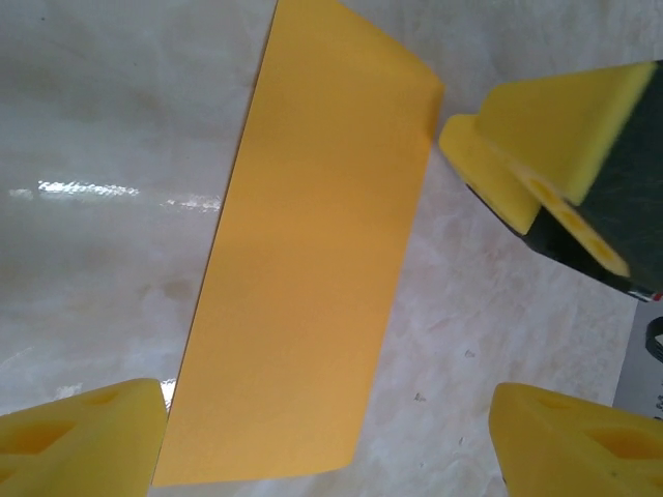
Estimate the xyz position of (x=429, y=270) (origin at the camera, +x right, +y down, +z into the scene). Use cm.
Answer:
(5.8, 1.0, 22.8)

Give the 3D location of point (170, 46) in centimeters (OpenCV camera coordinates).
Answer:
(-4.6, -6.1, 12.0)

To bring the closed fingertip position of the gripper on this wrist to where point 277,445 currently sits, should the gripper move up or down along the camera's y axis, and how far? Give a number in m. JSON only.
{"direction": "down", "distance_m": 0.052}

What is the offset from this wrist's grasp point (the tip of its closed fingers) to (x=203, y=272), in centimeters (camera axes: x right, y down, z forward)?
(-4.3, -2.7, 4.8)

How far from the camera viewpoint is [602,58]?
1.054ft

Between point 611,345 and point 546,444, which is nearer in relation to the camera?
point 546,444

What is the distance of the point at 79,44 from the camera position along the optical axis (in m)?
0.11

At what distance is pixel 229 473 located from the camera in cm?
16.7

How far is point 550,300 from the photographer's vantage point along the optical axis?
35.2cm

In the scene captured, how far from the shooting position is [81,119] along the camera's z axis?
11.0 cm

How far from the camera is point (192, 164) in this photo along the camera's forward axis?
0.13m

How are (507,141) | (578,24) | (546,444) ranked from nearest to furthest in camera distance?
1. (546,444)
2. (507,141)
3. (578,24)

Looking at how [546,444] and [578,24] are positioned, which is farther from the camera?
[578,24]

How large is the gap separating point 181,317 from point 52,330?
3.8cm

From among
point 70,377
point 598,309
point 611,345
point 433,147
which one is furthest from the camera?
point 611,345

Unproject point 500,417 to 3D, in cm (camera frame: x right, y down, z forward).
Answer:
(3.9, 3.6, 8.9)

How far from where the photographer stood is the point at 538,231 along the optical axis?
170mm

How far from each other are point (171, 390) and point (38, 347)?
45mm

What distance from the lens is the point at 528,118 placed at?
94mm

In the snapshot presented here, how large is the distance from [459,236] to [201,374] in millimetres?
164

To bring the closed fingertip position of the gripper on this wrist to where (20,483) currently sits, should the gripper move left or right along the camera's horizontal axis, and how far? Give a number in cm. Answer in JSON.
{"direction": "left", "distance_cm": 4.1}

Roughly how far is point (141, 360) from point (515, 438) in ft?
0.37

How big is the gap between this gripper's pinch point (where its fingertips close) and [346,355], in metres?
0.10

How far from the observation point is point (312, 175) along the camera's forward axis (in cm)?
16.3

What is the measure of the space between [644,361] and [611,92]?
0.69 metres

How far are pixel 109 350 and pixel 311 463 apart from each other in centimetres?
11.7
